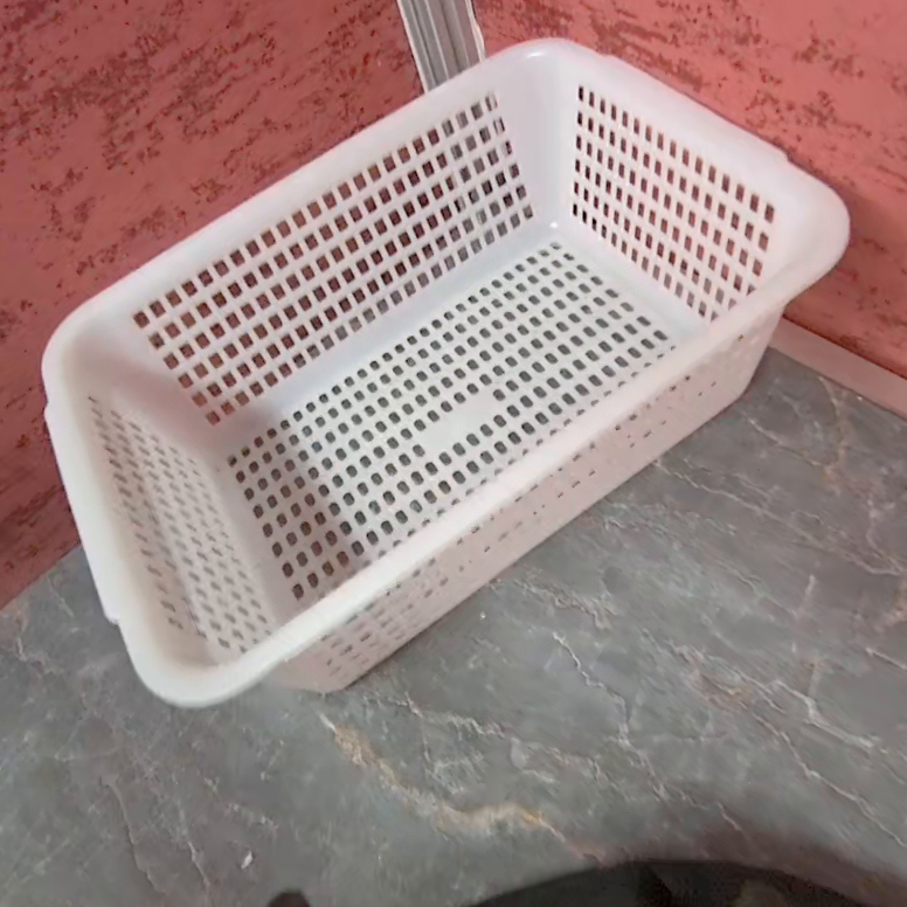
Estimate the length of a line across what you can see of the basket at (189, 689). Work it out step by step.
Actual size ≈ 34.9 cm
Edge pixels: (91, 572), (766, 144)
Size in pixels = √((766 - 91)² + (572 - 144)²) = 799 px
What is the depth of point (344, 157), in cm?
45.2
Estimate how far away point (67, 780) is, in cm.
39.7
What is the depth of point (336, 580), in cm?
42.0
